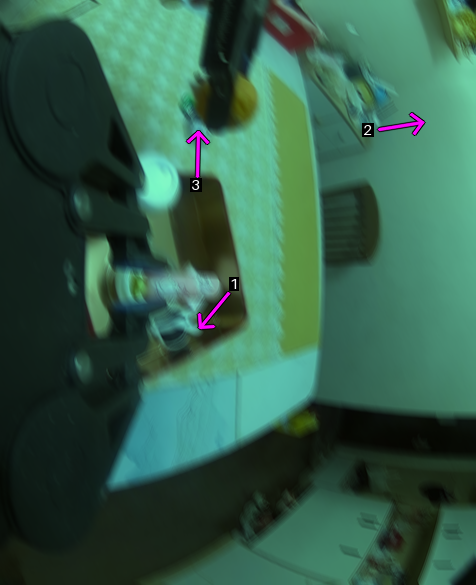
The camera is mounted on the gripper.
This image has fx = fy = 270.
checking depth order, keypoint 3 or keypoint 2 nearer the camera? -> keypoint 3
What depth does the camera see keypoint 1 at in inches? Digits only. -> 13.3
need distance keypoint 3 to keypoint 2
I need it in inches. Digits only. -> 50.5
